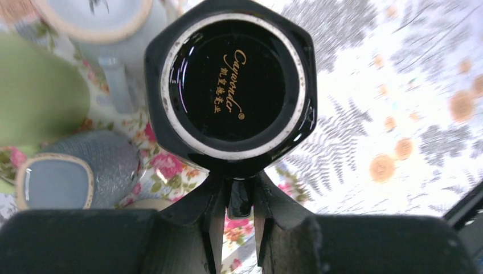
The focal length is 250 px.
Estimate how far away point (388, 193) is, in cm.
30.9
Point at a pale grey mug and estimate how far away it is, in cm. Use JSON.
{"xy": [81, 173], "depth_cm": 14.8}
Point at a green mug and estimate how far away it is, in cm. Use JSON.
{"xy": [44, 89], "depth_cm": 16.2}
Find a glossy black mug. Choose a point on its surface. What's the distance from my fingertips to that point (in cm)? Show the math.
Where the fingertips would meet: at (239, 170), depth ≈ 14.9 cm
Glossy black mug: at (230, 58), depth ≈ 8.0 cm
Forward = object depth − fingertip depth = 8.0 − 14.9 = -6.9 cm
Right of the fingertips ≈ -0.2 cm
Down from the fingertips ≈ -4.5 cm
Straight-line distance = √(forward² + right² + down²) = √((-6.9)² + (-0.2)² + (-4.5)²) = 8.2 cm
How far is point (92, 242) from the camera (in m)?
0.031
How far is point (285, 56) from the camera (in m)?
0.079
